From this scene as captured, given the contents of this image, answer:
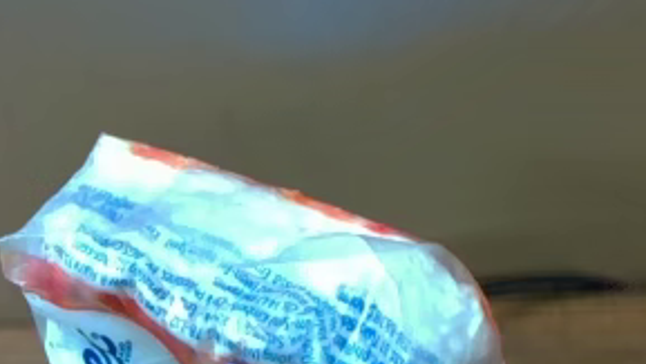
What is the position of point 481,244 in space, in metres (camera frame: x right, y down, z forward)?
(0.055, 0.021, 0.247)

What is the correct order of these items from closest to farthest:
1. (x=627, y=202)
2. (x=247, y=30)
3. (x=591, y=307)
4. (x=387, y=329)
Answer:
(x=387, y=329) → (x=247, y=30) → (x=627, y=202) → (x=591, y=307)

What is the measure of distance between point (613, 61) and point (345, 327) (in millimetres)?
131

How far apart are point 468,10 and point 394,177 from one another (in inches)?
2.62

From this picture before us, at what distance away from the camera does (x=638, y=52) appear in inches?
7.05

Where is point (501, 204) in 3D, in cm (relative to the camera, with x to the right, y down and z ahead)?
(5.8, 0.7, 22.9)

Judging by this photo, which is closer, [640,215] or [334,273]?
[334,273]

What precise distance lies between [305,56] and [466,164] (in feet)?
0.197

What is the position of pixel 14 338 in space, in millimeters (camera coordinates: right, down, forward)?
(-134, 68, 330)

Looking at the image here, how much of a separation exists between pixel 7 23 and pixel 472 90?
13.0cm

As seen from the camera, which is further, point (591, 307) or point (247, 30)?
point (591, 307)

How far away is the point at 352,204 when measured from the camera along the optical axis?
241 mm

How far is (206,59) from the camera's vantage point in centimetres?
20.4

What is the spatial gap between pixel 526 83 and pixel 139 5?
105 millimetres

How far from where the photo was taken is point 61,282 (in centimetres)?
9.6

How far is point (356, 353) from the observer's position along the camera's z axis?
3.23 inches

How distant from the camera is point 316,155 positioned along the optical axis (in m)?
0.226

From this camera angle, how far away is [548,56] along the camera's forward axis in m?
0.185

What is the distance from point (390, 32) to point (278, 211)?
103 millimetres

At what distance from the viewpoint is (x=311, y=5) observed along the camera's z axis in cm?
18.5

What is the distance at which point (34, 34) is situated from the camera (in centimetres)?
20.7

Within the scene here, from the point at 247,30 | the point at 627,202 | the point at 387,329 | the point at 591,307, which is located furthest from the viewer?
the point at 591,307

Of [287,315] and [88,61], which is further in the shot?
[88,61]
